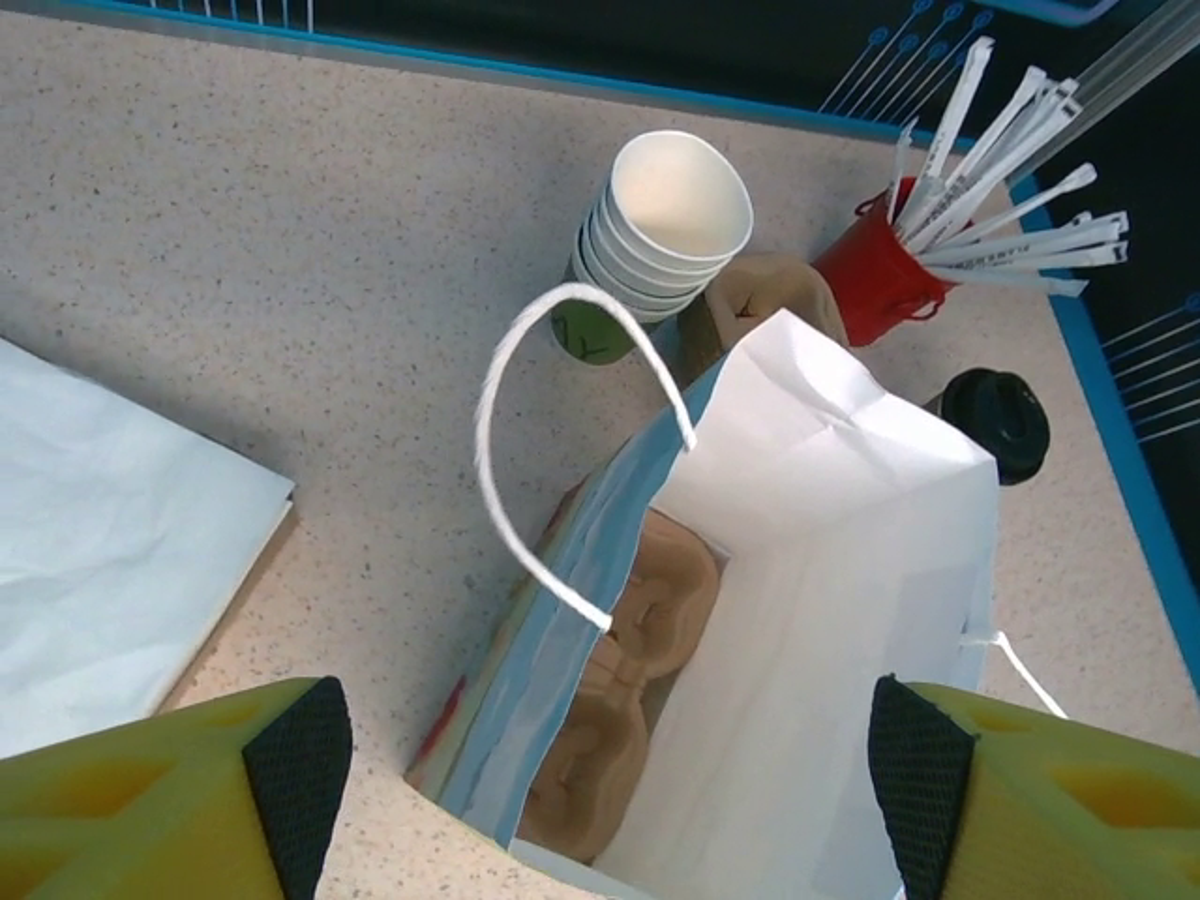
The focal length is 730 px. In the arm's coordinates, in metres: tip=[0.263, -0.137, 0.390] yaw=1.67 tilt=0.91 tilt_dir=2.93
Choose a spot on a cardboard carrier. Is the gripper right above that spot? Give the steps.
Cardboard carrier: at (629, 694)
Spot straight below the gripper: (373, 732)
Gap right in the image ≈ 0.139 m
Gap up in the image ≈ 0.022 m
Image right, in the arm's axes = (cos(yaw), sin(yaw)) = (cos(1.67), sin(1.67)) = (-0.099, 0.995)
Image up, in the arm's axes = (-sin(yaw), cos(yaw)) = (-0.995, -0.099)
Move = gap right * image right + gap up * image up = 0.139 * (-0.099, 0.995) + 0.022 * (-0.995, -0.099) = (-0.036, 0.136) m
New position = tip + move = (0.263, -0.137) + (-0.036, 0.136) = (0.227, -0.001) m
Distance to move = sqrt((-0.036)^2 + 0.136^2) = 0.141 m
Lined up (within 0.02 m)? 0.141 >= 0.02, so no
